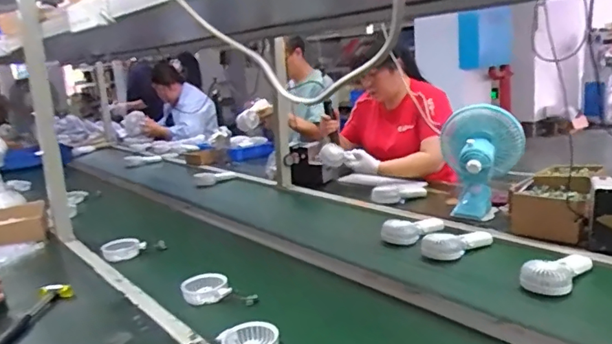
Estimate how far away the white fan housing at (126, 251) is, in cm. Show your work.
Edge pixels: (101, 253), (147, 244)
Physical size: about 12.4 cm
Size in pixels = sqrt((147 - 101)^2 + (253 - 244)^2) = 47 px
Focal length: about 510 px
Distance from the camera = focal length * physical size / size in pixels = 510 * 12.4 / 47 = 134.6 cm
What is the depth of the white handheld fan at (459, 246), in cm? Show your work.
Edge pixels: (420, 245), (492, 242)
Physical size: about 17.1 cm
Size in pixels = sqrt((492 - 420)^2 + (245 - 242)^2) = 72 px
Distance from the camera = focal length * physical size / size in pixels = 510 * 17.1 / 72 = 121.1 cm
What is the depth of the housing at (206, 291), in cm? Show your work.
Edge pixels: (182, 295), (228, 283)
Physical size: about 9.9 cm
Size in pixels = sqrt((228 - 182)^2 + (295 - 283)^2) = 48 px
Distance from the camera = focal length * physical size / size in pixels = 510 * 9.9 / 48 = 105.2 cm
